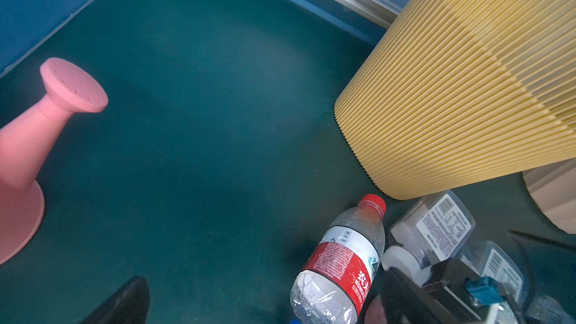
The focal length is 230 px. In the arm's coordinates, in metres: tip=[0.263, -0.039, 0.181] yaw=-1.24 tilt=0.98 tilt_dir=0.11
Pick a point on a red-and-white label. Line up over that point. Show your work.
Red-and-white label: pixel (342, 263)
Spot straight below the gripper: (206, 282)
Gap right in the picture: about 0.117 m
Gap up in the picture: about 0.015 m
Picture right, in the arm's axes = (cos(yaw), sin(yaw)) = (cos(-1.24), sin(-1.24)) = (0.325, -0.946)
Picture up, in the arm's axes = (-sin(yaw), cos(yaw)) = (0.946, 0.325)
Move = gap right * picture right + gap up * picture up = 0.117 * (0.325, -0.946) + 0.015 * (0.946, 0.325) = (0.052, -0.106) m
Target = tip + move = (0.263, -0.039) + (0.052, -0.106) = (0.315, -0.145) m
Distance to move = sqrt(0.052^2 + (-0.106)^2) = 0.118 m
Lined up before the move (within 0.02 m)? 0.118 >= 0.02, so no
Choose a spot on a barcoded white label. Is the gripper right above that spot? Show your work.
Barcoded white label: pixel (435, 230)
Spot straight below the gripper: (206, 282)
Gap right in the picture: about 0.287 m
Gap up in the picture: about 0.055 m
Picture right, in the arm's axes = (cos(yaw), sin(yaw)) = (cos(-1.24), sin(-1.24)) = (0.325, -0.946)
Picture up, in the arm's axes = (-sin(yaw), cos(yaw)) = (0.946, 0.325)
Move = gap right * picture right + gap up * picture up = 0.287 * (0.325, -0.946) + 0.055 * (0.946, 0.325) = (0.145, -0.254) m
Target = tip + move = (0.263, -0.039) + (0.145, -0.254) = (0.408, -0.293) m
Distance to move = sqrt(0.145^2 + (-0.254)^2) = 0.292 m
Lined up (within 0.02 m)? 0.292 >= 0.02, so no
